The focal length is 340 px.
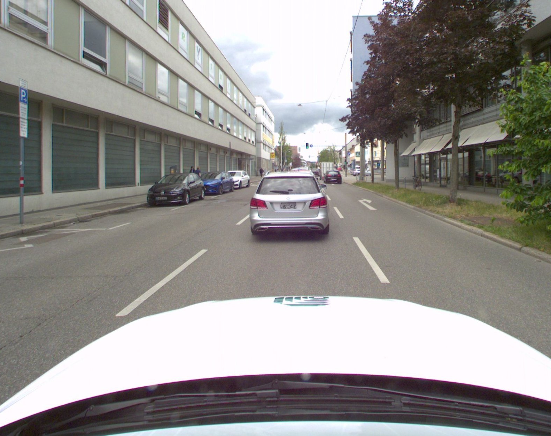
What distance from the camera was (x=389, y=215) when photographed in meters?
11.1

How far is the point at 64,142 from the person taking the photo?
14107 mm

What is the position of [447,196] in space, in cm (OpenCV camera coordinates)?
(746, -91, 1420)

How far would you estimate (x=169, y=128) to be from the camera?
21.5m

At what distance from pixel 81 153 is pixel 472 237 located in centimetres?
1534

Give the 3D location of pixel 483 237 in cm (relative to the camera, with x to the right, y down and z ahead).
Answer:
(476, 43, 756)

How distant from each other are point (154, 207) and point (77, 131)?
4.56 m

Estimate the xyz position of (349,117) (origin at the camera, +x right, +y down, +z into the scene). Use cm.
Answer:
(695, -926, 3027)

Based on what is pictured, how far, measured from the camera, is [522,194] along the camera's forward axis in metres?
6.86

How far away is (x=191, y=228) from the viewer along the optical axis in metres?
8.95

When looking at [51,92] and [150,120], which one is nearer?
[51,92]

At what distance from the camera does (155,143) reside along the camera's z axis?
21.9m

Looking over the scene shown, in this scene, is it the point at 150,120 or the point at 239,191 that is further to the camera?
the point at 239,191

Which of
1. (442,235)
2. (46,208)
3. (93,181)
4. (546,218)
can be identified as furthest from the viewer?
(93,181)

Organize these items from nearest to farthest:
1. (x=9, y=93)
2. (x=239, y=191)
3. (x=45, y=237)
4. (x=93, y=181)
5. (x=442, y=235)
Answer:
(x=442, y=235)
(x=45, y=237)
(x=9, y=93)
(x=93, y=181)
(x=239, y=191)

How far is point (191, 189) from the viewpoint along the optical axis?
16.0m

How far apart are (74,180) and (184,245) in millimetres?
10234

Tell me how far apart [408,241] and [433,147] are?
788 inches

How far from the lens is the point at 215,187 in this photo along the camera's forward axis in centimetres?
2066

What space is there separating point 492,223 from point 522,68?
3745 millimetres

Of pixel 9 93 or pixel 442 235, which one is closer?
pixel 442 235

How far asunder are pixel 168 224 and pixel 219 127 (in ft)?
83.7

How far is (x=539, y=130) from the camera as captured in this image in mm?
5915
